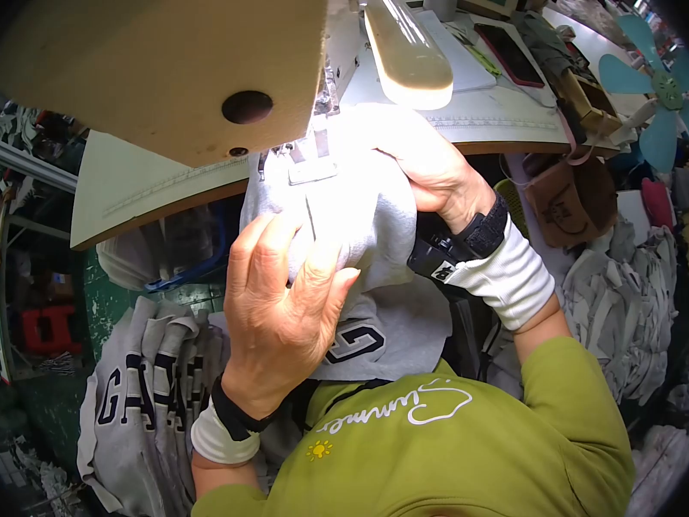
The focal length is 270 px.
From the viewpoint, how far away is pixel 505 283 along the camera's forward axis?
21.9 cm

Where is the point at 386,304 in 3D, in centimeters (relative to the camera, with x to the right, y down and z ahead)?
(8.2, 9.0, 51.5)

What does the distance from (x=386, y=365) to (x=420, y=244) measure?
0.208 meters

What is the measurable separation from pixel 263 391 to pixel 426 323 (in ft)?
1.289

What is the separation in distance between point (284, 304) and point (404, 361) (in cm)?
28.7

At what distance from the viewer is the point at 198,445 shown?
19.7cm

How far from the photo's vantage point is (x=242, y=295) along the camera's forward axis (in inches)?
5.68

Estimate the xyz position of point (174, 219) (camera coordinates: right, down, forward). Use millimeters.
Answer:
(-468, -108, 616)

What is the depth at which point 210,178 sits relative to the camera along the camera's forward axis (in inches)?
12.61

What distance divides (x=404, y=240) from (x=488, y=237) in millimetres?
74

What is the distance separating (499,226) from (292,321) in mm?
178

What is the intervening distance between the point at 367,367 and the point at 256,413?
0.231m

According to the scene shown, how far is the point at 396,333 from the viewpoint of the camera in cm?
46.9

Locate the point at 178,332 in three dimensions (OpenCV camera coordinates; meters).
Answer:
(-0.250, 0.112, 0.332)

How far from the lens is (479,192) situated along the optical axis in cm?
18.7

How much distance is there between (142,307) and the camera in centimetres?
32.2

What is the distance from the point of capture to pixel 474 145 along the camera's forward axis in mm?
303

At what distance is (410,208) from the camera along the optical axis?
19.5 centimetres
